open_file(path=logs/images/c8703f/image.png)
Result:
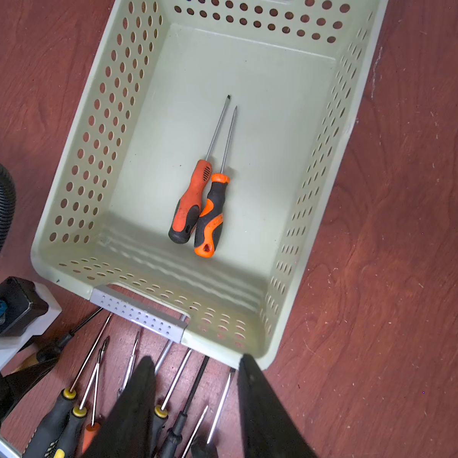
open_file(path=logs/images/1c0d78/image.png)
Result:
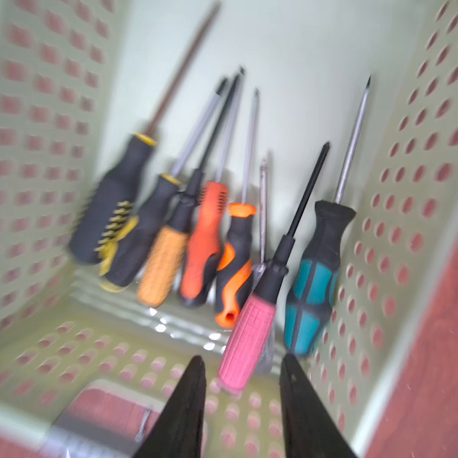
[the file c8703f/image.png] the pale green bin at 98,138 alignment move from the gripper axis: 3.7 inches left and 1.7 inches up
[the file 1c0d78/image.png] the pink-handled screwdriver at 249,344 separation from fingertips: 2.7 inches
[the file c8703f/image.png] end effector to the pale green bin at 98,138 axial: 7.9 inches
